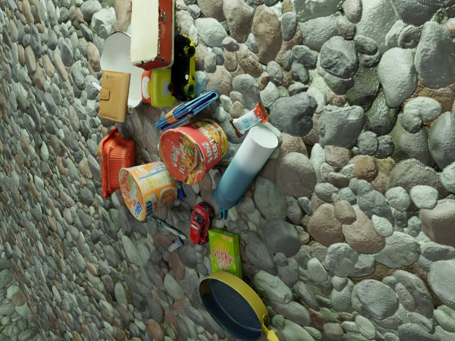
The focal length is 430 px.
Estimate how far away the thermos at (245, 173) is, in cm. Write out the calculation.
Edge pixels: (269, 129), (217, 205)
Actual span across the view ≈ 20.2 cm
Apparent span = √((269 - 217)² + (205 - 129)²) = 92 px
Depth = focal length × actual span / apparent span = 430 × 20.2 / 92 = 94.4 cm
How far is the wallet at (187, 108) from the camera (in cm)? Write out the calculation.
Edge pixels: (162, 131), (212, 90)
Actual span across the view ≈ 14.9 cm
Apparent span = √((212 - 162)² + (131 - 90)²) = 65 px
Depth = focal length × actual span / apparent span = 430 × 14.9 / 65 = 98.6 cm
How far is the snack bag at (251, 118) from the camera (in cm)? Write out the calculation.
Edge pixels: (233, 128), (266, 110)
Actual span across the view ≈ 7.9 cm
Apparent span = √((266 - 233)² + (128 - 110)²) = 38 px
Depth = focal length × actual span / apparent span = 430 × 7.9 / 38 = 89.4 cm
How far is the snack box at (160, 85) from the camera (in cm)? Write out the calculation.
Edge pixels: (159, 69), (159, 107)
Actual span across the view ≈ 9.5 cm
Apparent span = 107 - 69 = 38 px
Depth = focal length × actual span / apparent span = 430 × 9.5 / 38 = 107.5 cm
